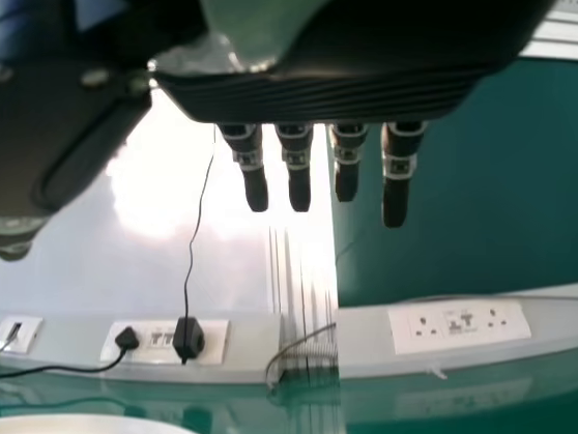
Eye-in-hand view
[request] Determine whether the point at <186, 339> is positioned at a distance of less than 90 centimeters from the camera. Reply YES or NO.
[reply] YES
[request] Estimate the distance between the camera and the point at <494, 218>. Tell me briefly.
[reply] About 61.4 centimeters from the camera.
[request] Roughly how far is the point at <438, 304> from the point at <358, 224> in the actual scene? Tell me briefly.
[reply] ~18.8 centimeters
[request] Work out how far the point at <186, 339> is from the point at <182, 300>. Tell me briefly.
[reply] Somewhere around 13.9 centimeters.
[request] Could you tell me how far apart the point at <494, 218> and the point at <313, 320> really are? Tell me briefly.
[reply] 35.8 centimeters or so.
